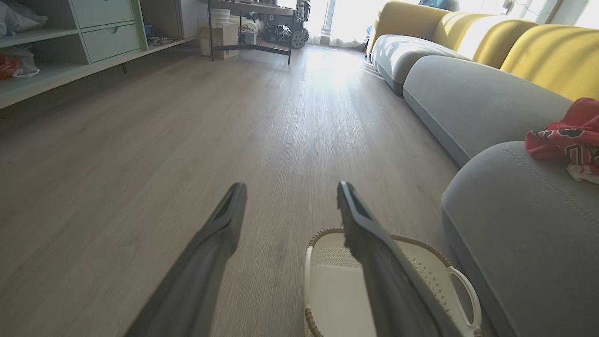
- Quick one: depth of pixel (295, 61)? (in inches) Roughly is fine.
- 96 inches
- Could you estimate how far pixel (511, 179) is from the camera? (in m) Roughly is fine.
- 0.47 metres
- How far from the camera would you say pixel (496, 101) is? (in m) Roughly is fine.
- 0.86 metres
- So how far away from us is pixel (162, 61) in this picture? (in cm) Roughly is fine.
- 192 centimetres
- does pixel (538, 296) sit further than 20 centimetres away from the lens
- yes
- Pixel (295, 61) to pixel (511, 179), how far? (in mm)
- 2324 millimetres
